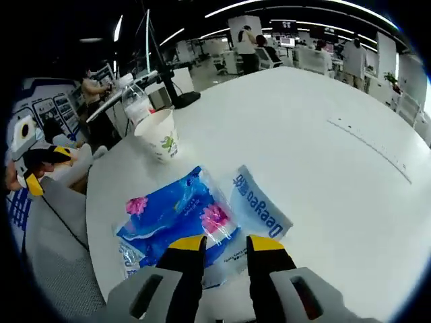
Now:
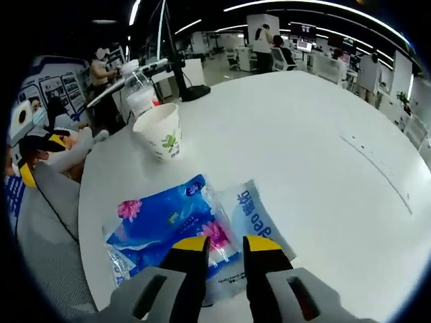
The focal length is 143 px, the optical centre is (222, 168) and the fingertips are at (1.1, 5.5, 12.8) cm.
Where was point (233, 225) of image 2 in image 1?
[232, 205]
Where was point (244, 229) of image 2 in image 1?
[241, 208]
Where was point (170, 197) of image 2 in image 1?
[172, 190]
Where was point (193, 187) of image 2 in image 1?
[193, 178]
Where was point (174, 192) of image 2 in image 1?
[175, 185]
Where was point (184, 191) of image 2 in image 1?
[184, 182]
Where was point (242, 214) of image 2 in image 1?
[239, 195]
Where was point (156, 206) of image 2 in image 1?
[160, 198]
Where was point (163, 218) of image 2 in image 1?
[167, 207]
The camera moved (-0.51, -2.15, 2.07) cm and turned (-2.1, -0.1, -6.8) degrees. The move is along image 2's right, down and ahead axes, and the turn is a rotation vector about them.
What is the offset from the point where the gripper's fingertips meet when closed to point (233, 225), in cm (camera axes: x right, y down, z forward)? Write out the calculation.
Same point in image 1: (232, 205)
Lens distortion: too large to triangulate
Depth: about 14.3 cm
Right of the camera: about 1.1 cm
Down from the camera: about 6.1 cm
From the fingertips = (right, down, depth) - fingertips = (1.1, 6.1, 14.3) - (1.1, 5.5, 12.8) = (0.0, 0.6, 1.5) cm
Between the fingers? no
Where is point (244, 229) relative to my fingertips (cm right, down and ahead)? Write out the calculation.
Same point in image 1: (241, 208)
Lens distortion: too large to triangulate
Depth: about 13.8 cm
Right of the camera: about 2.2 cm
Down from the camera: about 6.4 cm
From the fingertips = (right, down, depth) - fingertips = (2.2, 6.4, 13.8) - (1.1, 5.5, 12.8) = (1.1, 0.9, 1.0) cm
Between the fingers? maybe
